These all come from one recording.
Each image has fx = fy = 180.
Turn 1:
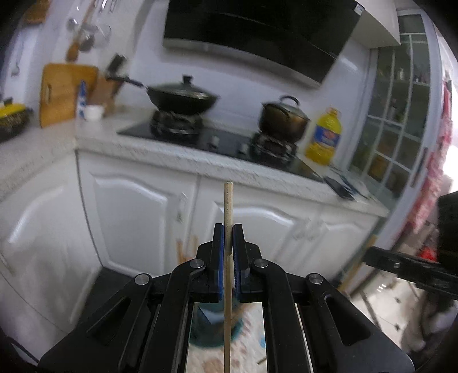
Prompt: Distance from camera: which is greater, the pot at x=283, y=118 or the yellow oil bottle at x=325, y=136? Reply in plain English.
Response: Farther: the yellow oil bottle

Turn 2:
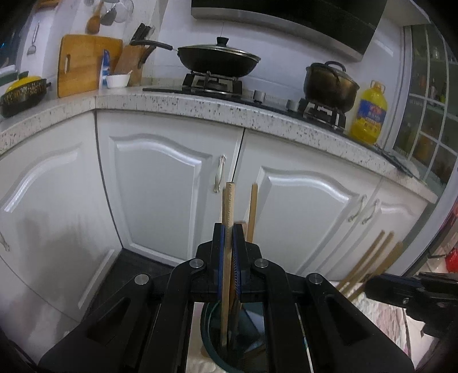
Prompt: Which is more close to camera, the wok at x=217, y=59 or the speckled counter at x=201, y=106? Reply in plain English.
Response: Closer: the speckled counter

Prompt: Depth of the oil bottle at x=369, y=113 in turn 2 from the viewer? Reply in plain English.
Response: About 61.4 cm from the camera.

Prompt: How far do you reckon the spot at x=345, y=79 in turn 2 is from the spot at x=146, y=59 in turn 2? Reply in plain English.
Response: approx 85.1 cm

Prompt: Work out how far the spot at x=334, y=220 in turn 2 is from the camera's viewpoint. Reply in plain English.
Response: It's about 48.1 cm away.

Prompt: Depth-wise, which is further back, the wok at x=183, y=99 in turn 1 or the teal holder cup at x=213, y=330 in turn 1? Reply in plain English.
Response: Probably the wok.

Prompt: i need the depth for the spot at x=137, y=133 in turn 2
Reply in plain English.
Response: 41.5 cm or so.

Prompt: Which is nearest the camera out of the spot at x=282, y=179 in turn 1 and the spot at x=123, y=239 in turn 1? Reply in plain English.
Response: The spot at x=282, y=179 in turn 1 is closest.

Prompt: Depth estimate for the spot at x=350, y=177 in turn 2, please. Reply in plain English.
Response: Around 39.7 cm.

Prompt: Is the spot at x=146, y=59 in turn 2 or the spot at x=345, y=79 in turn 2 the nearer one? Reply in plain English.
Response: It looks like the spot at x=345, y=79 in turn 2 is nearer.

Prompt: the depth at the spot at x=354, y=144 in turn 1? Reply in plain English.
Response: Somewhere near 94.8 cm.

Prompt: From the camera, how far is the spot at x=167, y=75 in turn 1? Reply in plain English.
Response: I'd say 81.0 cm.

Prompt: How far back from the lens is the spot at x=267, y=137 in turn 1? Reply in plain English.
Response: That's 71.5 cm.

